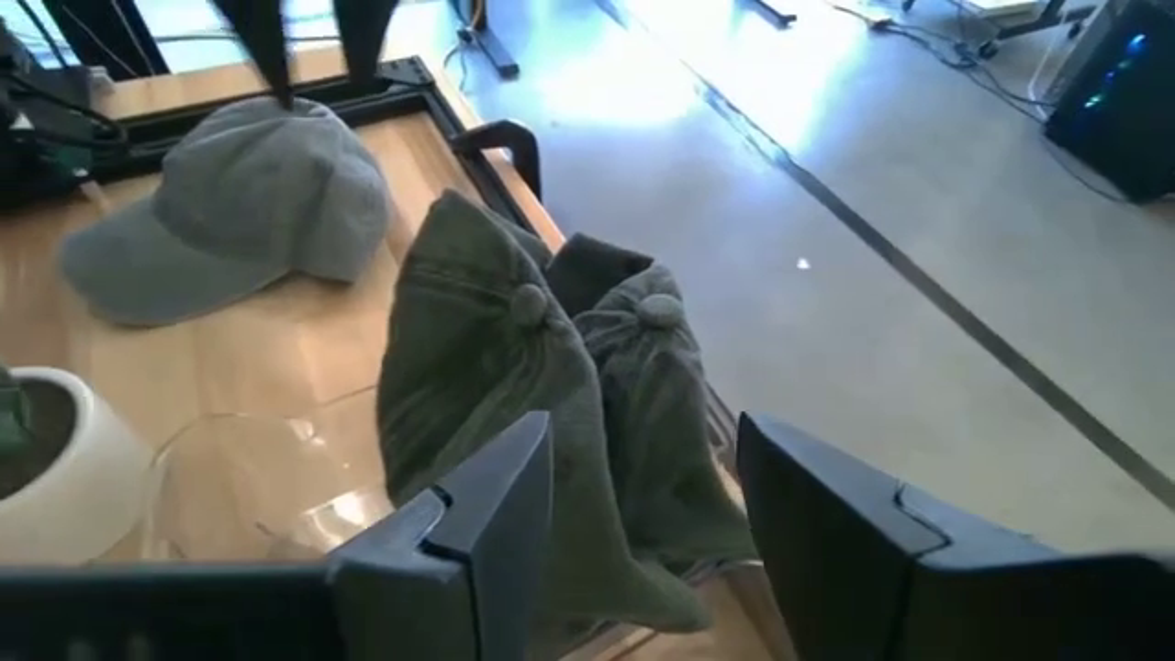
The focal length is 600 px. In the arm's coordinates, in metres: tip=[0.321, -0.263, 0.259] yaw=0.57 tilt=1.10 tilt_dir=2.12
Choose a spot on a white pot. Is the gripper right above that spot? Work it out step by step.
White pot: pixel (76, 507)
Spot straight below the gripper: (615, 616)
Error right in the picture ≈ -0.281 m
Error up in the picture ≈ 0.081 m
Picture right, in the arm's axes = (cos(yaw), sin(yaw)) = (cos(0.57), sin(0.57)) = (0.842, 0.540)
Picture up, in the arm's axes = (-sin(yaw), cos(yaw)) = (-0.540, 0.842)
Move = error right * picture right + error up * picture up = -0.281 * (0.842, 0.540) + 0.081 * (-0.540, 0.842) = (-0.280, -0.084) m
Goal = tip + move = (0.321, -0.263) + (-0.280, -0.084) = (0.041, -0.347) m
Length of the move = sqrt((-0.280)^2 + (-0.084)^2) = 0.292 m
Lined up (within 0.02 m)? 0.292 >= 0.02, so no
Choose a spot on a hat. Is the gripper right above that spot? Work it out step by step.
Hat: pixel (267, 204)
Spot straight below the gripper: (615, 616)
Error right in the picture ≈ -0.253 m
Error up in the picture ≈ 0.311 m
Picture right, in the arm's axes = (cos(yaw), sin(yaw)) = (cos(0.57), sin(0.57)) = (0.842, 0.540)
Picture up, in the arm's axes = (-sin(yaw), cos(yaw)) = (-0.540, 0.842)
Move = error right * picture right + error up * picture up = -0.253 * (0.842, 0.540) + 0.311 * (-0.540, 0.842) = (-0.381, 0.125) m
Goal = tip + move = (0.321, -0.263) + (-0.381, 0.125) = (-0.060, -0.138) m
Length of the move = sqrt((-0.381)^2 + 0.125^2) = 0.401 m
Lined up (within 0.02 m)? 0.401 >= 0.02, so no
